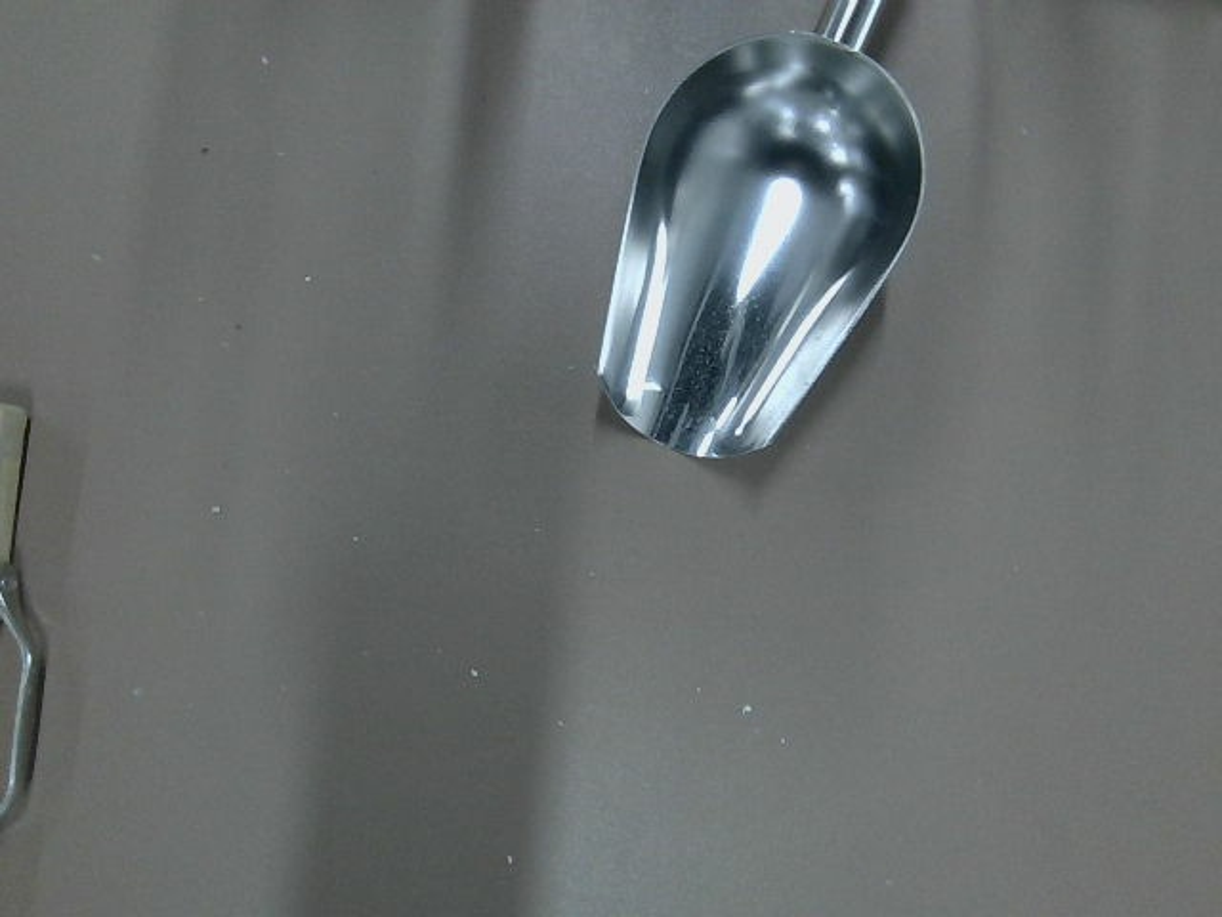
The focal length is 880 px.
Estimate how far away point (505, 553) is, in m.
0.33
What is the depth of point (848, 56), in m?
0.29
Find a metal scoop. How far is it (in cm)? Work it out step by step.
Pixel: (783, 170)
Edge pixels: (636, 187), (896, 257)
Size in the image = √((896 − 636)² + (257 − 187)²) = 269 px
Real size ≈ 9.2 cm
Distance from the camera = focal length × real size ÷ size in the image = 880 × 9.2 ÷ 269 = 30.1 cm
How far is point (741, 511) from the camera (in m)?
0.33
